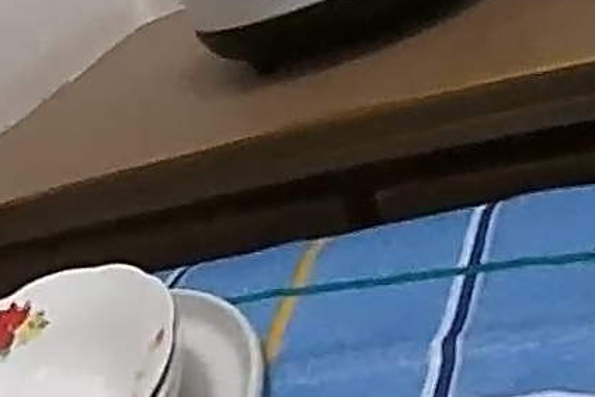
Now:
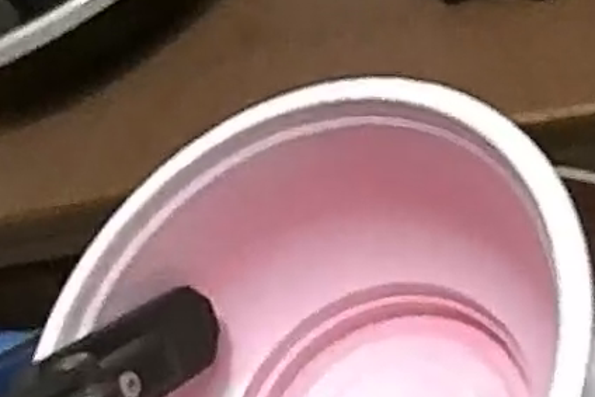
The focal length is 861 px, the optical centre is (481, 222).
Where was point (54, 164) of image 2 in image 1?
[355, 89]
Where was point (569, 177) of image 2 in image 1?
out of view
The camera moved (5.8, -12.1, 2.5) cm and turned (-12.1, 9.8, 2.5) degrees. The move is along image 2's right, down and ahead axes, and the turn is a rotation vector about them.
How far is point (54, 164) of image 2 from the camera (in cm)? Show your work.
Match in image 1: (355, 89)
Lens distortion: too large to triangulate
Estimated depth ≈ 35.7 cm
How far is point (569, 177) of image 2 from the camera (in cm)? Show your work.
Match in image 1: out of view, so can't triangulate
Estimated depth ≈ 25.5 cm
